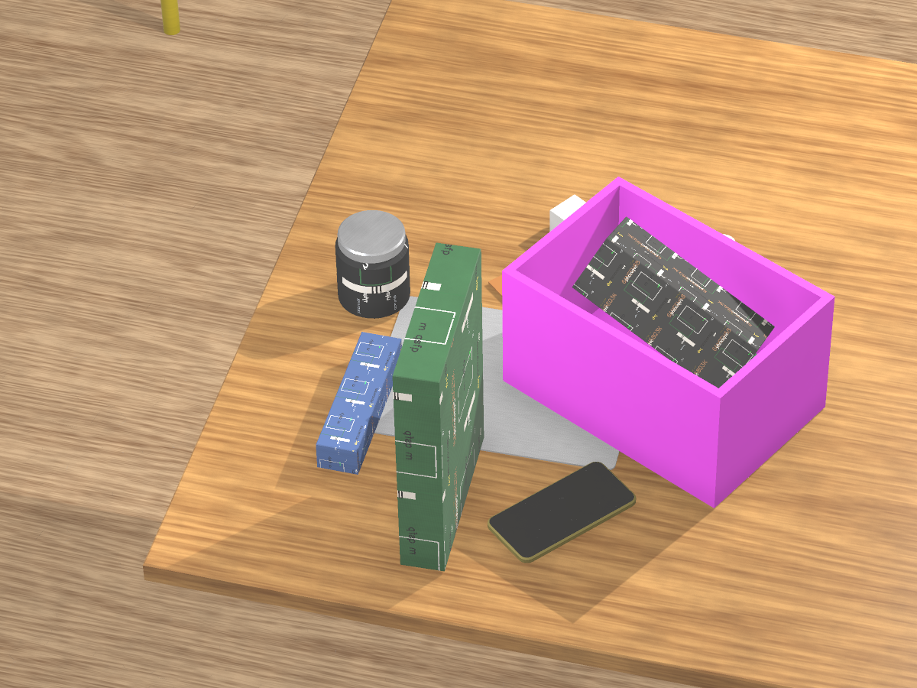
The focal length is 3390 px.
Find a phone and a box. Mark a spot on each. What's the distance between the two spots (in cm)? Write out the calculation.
Phone: at (561, 512), depth ≈ 364.9 cm
Box: at (672, 305), depth ≈ 365.0 cm
Difference in the image plane ≈ 25.3 cm
Depth difference = 365.0 - 364.9 = 0.1 cm
Straight-line distance = sqrt(difference in the image plane^2 + depth difference^2) = sqrt(25.3^2 + 0.1^2) = 25.3 cm
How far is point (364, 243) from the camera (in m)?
3.817
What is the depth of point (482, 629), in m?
3.548
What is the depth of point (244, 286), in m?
5.183
